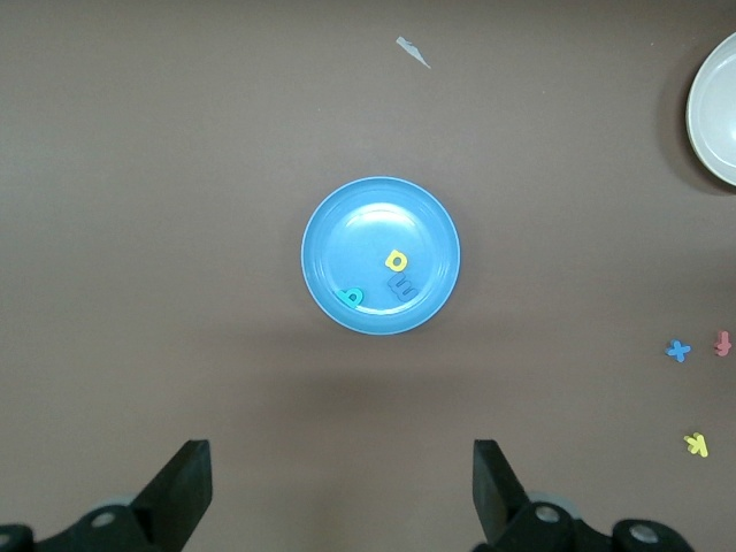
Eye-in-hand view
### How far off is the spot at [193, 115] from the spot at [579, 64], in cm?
Looks like 48.7 centimeters.

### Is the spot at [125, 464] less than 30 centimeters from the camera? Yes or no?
no

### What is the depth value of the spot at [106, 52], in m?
I'd estimate 0.555 meters.

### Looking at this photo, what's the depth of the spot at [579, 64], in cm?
Maybe 54.9 centimeters.

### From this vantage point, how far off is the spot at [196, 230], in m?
Close to 0.578 meters.

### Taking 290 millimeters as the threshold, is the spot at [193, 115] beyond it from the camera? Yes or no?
yes

